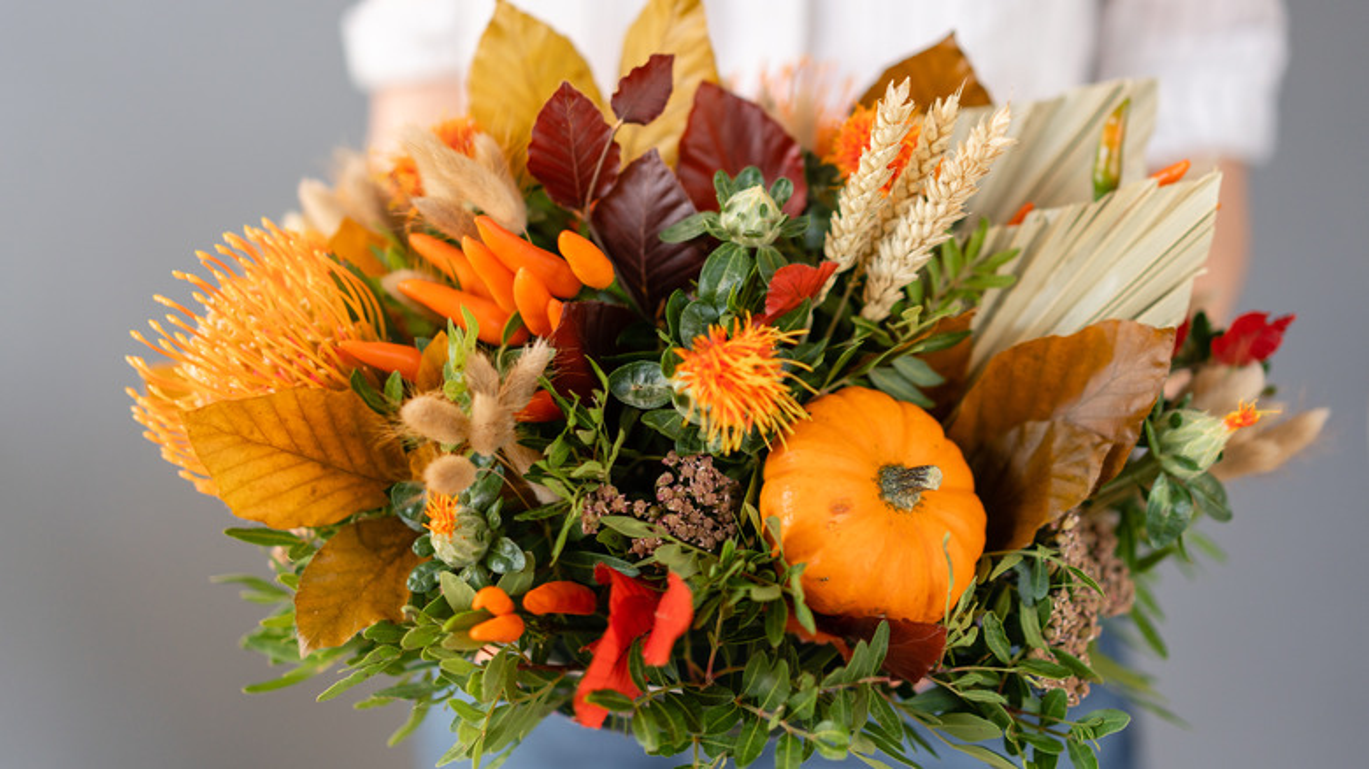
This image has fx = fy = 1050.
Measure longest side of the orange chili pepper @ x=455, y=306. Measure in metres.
0.049 metres

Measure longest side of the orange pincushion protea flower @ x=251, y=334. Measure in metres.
0.090 metres

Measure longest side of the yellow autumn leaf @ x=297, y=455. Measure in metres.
0.074 metres

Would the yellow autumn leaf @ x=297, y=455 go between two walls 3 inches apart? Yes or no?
Yes

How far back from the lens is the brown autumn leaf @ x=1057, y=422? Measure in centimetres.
37.5 centimetres

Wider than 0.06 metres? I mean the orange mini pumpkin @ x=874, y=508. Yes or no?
Yes

